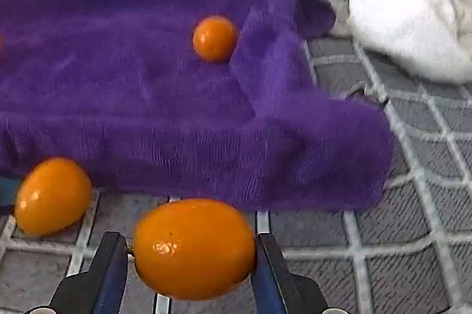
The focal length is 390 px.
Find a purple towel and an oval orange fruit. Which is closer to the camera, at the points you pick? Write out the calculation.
Purple towel: pixel (118, 86), depth: about 25.8 cm
Oval orange fruit: pixel (194, 249), depth: about 10.2 cm
Compare the depths: 10.2 < 25.8
Answer: oval orange fruit
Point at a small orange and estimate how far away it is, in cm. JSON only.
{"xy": [213, 37], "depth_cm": 26.0}
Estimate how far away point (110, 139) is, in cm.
18.4
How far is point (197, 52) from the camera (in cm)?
27.2
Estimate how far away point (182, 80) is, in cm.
25.8
